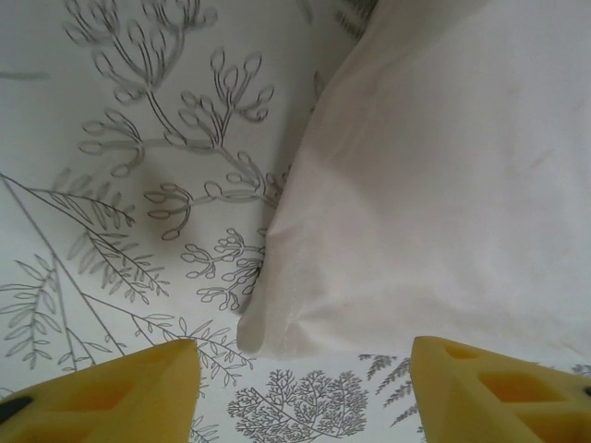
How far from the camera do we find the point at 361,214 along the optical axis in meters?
0.130

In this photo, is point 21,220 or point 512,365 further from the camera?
point 21,220

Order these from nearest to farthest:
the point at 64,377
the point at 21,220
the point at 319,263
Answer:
the point at 64,377 → the point at 21,220 → the point at 319,263

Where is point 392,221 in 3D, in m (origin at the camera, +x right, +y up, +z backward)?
(0.036, 0.000, -0.136)

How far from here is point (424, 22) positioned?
109 millimetres

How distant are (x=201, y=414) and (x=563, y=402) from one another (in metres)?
0.129

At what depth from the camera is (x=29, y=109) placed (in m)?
0.088

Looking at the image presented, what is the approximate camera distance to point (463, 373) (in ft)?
0.231

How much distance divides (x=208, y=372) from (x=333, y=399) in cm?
6.3

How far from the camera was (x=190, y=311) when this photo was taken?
0.409 ft

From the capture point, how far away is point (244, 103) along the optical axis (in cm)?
10.3

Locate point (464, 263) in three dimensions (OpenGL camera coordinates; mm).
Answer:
(72, -18, -157)

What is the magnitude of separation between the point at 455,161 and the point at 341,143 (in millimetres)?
48

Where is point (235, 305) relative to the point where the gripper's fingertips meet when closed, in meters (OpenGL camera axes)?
(-0.025, 0.005, -0.035)

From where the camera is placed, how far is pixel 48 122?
0.090 meters

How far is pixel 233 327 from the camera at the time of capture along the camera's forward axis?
0.133m

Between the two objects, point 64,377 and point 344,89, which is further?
point 344,89

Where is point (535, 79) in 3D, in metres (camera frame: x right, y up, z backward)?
(0.086, 0.052, -0.130)

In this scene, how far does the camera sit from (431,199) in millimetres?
137

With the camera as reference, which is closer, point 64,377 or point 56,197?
point 64,377

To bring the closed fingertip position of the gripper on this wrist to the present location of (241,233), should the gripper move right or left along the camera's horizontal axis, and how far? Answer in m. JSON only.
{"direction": "left", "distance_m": 0.021}

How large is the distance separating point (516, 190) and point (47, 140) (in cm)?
16.6

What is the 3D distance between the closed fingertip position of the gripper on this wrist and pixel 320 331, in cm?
5.4

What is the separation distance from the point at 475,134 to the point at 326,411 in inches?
5.37

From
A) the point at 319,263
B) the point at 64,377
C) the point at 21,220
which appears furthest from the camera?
the point at 319,263

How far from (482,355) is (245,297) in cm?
7.8

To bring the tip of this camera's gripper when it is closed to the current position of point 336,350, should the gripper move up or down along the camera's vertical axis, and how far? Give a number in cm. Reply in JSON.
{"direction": "down", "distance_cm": 2.0}
